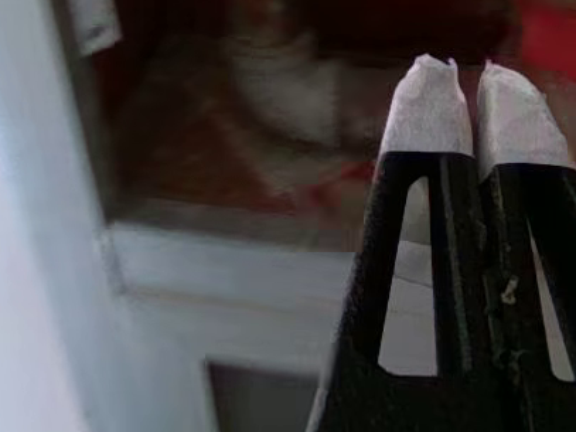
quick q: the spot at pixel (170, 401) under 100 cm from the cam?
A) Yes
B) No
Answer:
A
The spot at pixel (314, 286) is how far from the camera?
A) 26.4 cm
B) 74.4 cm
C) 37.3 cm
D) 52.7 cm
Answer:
C
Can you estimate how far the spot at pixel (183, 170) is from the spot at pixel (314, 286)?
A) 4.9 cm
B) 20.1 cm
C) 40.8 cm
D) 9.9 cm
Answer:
D
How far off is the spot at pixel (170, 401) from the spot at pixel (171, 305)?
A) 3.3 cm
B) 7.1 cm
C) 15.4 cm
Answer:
B
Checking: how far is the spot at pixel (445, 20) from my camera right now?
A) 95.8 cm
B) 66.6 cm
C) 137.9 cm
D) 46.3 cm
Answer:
D
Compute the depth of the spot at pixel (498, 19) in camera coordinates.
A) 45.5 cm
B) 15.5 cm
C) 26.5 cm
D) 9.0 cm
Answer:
A
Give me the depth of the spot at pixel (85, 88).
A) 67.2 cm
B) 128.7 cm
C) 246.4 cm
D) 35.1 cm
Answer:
D
